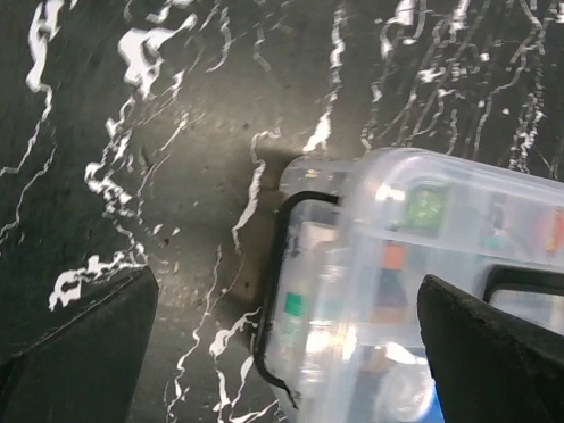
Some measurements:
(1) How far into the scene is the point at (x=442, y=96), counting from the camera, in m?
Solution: 0.343 meters
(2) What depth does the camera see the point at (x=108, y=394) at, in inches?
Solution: 4.4 inches
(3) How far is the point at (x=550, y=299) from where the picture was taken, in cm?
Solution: 22.8 centimeters
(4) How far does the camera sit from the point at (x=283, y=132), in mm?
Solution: 305 millimeters
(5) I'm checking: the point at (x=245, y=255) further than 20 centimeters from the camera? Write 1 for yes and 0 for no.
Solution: 1
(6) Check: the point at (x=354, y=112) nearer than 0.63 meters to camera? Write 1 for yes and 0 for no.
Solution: 1
